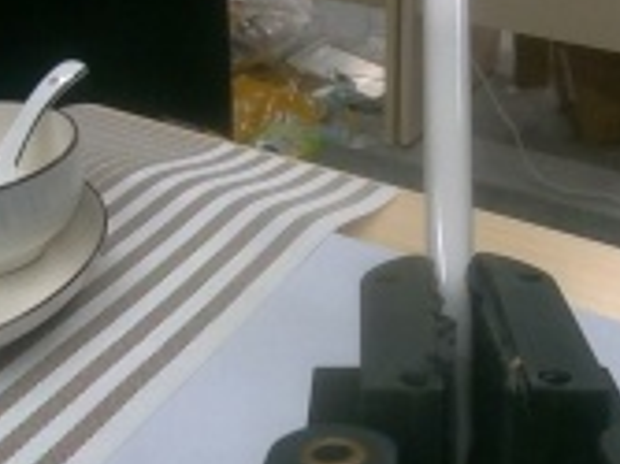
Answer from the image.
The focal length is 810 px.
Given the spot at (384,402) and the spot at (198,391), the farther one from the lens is the spot at (198,391).
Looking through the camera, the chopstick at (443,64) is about 91 millimeters away.
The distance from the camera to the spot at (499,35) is 2252 millimeters.
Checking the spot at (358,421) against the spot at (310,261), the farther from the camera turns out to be the spot at (310,261).
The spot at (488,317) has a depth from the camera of 90 millimeters.
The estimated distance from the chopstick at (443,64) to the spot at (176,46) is 1534 millimeters.
